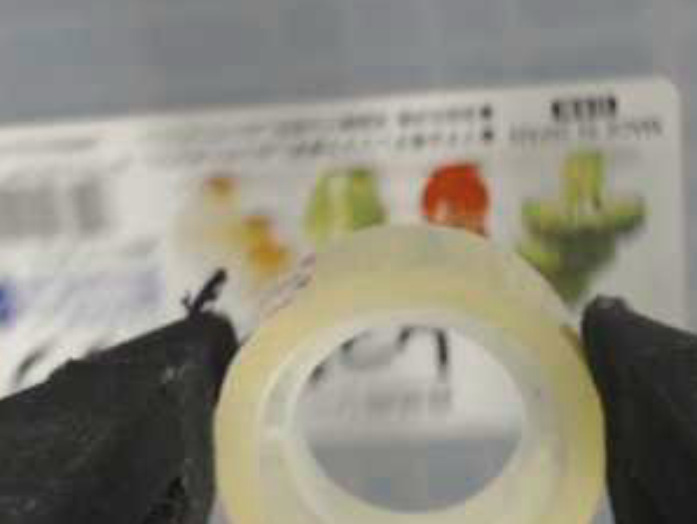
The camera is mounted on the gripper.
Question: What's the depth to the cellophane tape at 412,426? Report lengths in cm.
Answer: 22.8

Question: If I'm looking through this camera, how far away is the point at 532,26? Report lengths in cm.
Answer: 20.7

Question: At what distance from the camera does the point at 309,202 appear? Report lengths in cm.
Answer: 21.7

